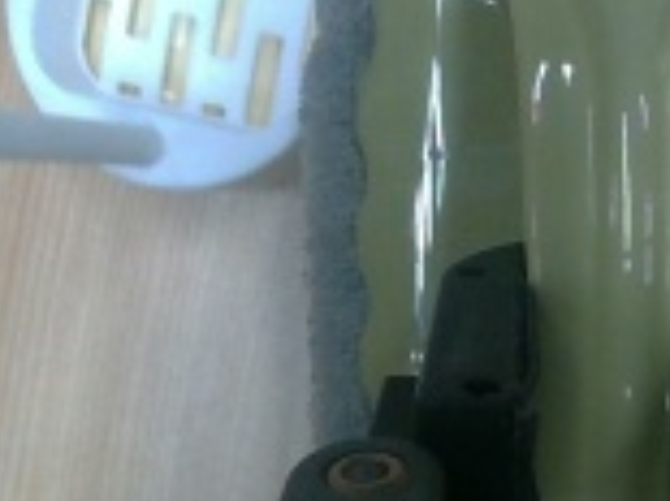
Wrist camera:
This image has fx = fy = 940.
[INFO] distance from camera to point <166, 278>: 21.5 centimeters
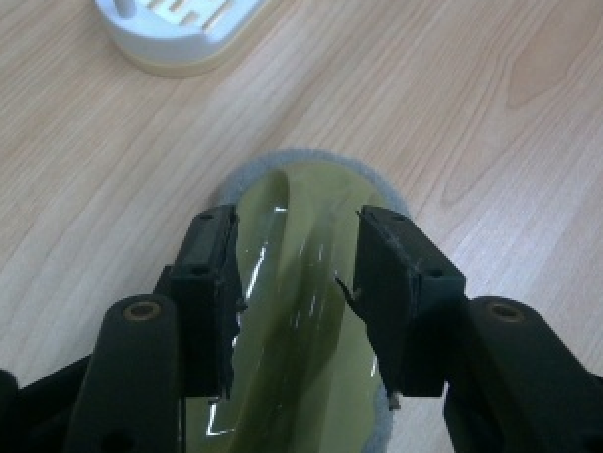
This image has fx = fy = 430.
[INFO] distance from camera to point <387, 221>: 9.9 centimeters
